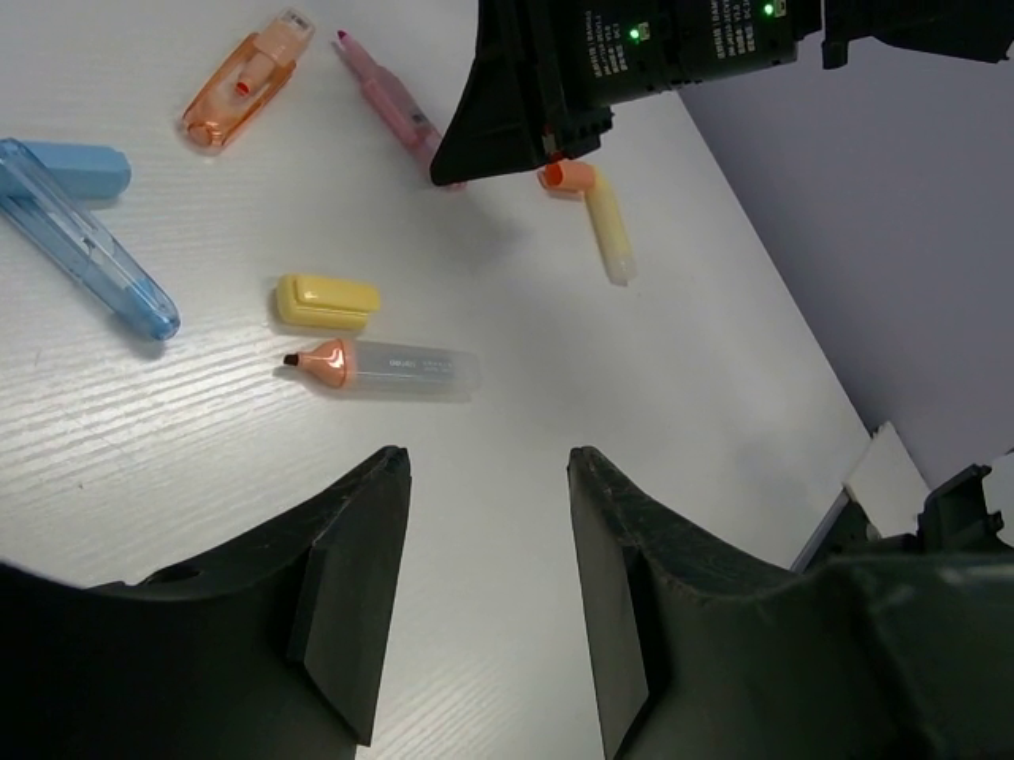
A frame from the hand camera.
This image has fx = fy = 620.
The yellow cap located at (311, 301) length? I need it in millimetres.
45 millimetres or so.
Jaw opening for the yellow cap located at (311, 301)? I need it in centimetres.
Around 2.2 centimetres across.
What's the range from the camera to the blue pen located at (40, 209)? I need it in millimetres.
220 millimetres or so.
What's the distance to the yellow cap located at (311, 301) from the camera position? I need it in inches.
The camera is 10.9 inches from the yellow cap located at (311, 301).
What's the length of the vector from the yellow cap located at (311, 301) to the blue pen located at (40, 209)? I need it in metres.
It's about 0.101 metres.
